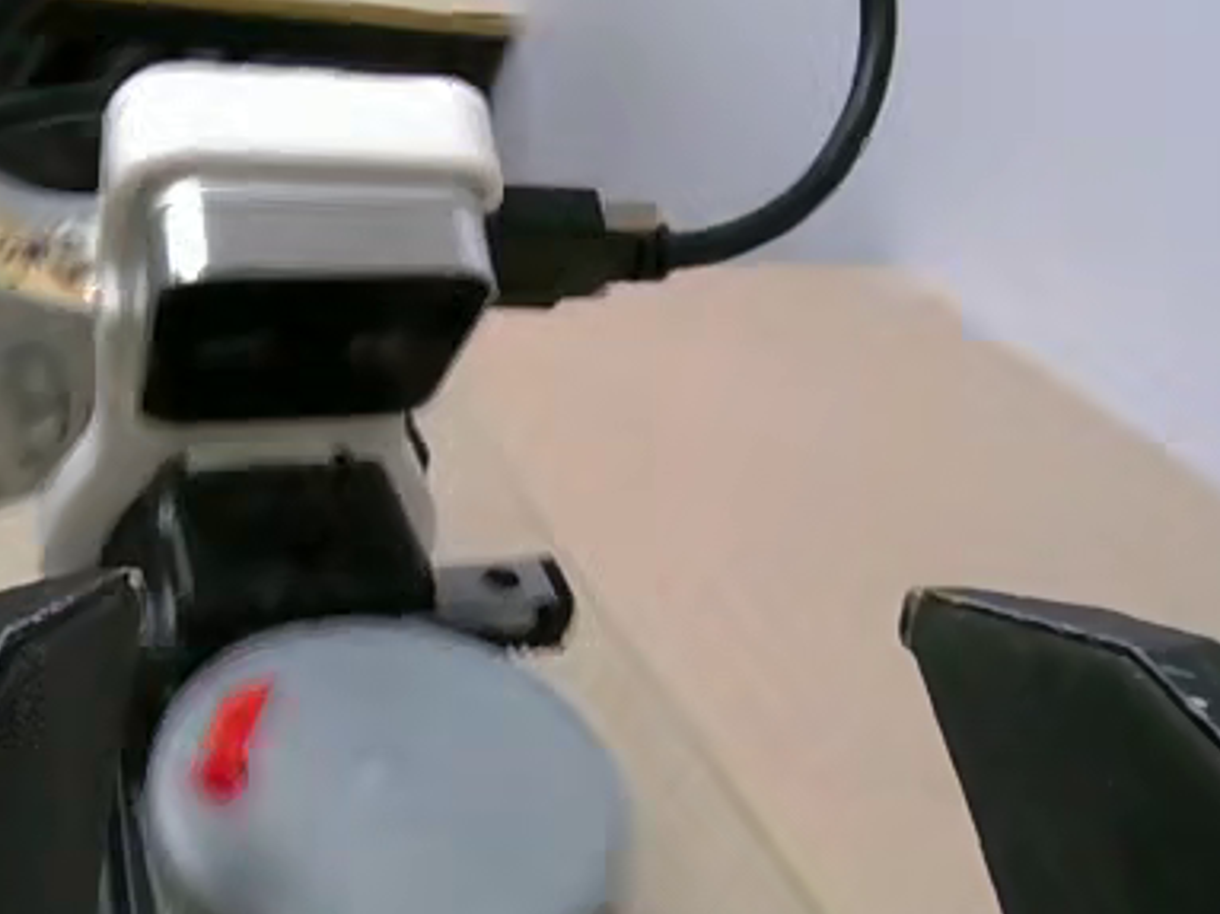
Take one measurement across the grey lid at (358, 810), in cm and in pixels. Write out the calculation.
True size ≈ 4.5 cm
Opposite edges: (147, 795), (627, 829)
Size in the image = √((627 - 147)² + (829 - 795)²) = 481 px
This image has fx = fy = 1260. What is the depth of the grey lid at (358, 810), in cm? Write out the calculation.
Depth = focal length · true size / size in the image = 1260 · 4.5 / 481 = 11.8 cm
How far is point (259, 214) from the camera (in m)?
0.14
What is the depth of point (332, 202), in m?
0.14
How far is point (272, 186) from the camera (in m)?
0.14
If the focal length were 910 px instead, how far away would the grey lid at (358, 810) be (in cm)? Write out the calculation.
Depth = focal length · true size / size in the image = 910 · 4.5 / 481 = 8.5 cm
